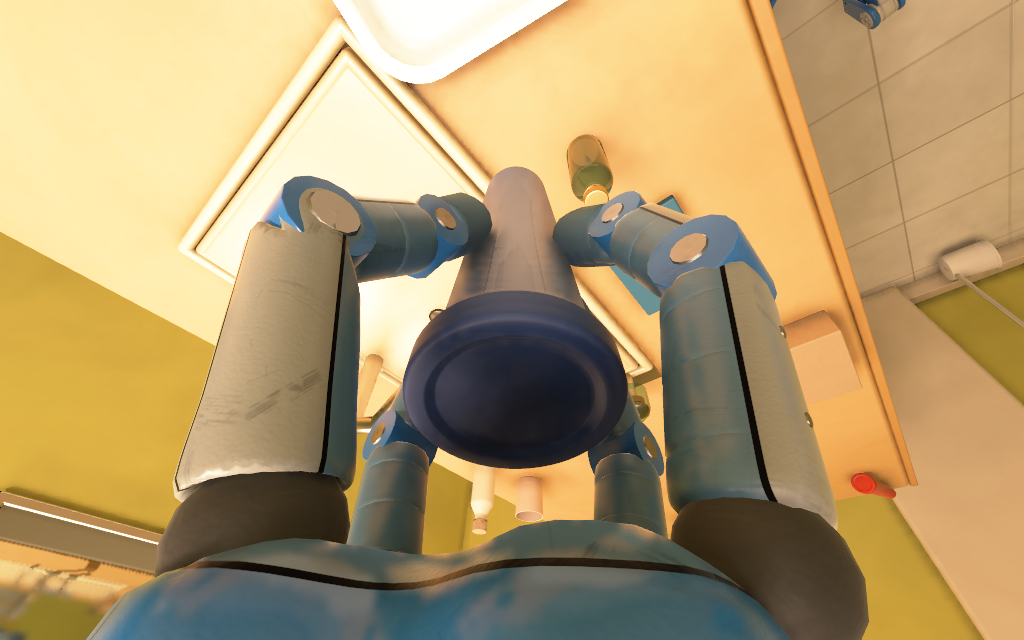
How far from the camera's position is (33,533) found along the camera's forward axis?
122.0 cm

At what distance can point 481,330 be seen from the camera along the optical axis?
0.244 ft

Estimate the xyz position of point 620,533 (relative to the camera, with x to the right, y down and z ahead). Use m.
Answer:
(0.009, 0.019, 0.034)

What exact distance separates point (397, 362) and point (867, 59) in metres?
1.575

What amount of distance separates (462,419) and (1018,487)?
189.4cm

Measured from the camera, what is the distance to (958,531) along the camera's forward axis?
117.0cm

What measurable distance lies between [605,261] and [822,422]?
1006 millimetres

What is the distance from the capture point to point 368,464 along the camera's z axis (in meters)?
0.116

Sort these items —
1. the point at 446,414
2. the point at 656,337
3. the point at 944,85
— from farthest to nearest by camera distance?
1. the point at 944,85
2. the point at 656,337
3. the point at 446,414

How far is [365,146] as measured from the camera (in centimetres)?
46.4

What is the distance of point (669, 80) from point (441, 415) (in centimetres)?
47.2

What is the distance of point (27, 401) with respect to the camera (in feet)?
4.431

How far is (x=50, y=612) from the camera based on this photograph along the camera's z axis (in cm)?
118.0

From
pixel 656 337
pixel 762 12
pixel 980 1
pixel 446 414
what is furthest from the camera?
pixel 980 1

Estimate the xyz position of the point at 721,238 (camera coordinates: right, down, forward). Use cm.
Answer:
(3.7, -1.4, 6.9)

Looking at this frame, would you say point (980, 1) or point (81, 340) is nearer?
point (980, 1)

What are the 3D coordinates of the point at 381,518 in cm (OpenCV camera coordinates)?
(-3.3, 5.0, 9.9)

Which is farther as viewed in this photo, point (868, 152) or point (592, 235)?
point (868, 152)

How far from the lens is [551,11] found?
385mm

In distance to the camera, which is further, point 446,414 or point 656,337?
point 656,337

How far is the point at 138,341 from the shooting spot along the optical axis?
5.473ft

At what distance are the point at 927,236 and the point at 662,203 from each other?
176.6 cm

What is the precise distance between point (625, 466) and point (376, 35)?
45.3cm
